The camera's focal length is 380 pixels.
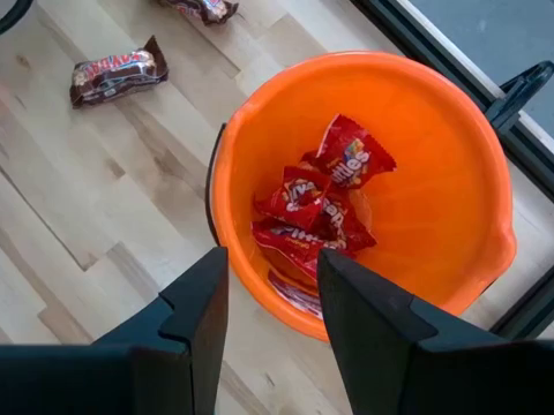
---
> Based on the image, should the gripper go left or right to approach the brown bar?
left
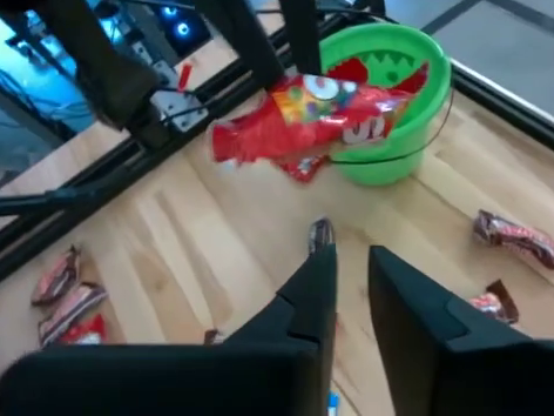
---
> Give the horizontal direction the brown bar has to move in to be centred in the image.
left
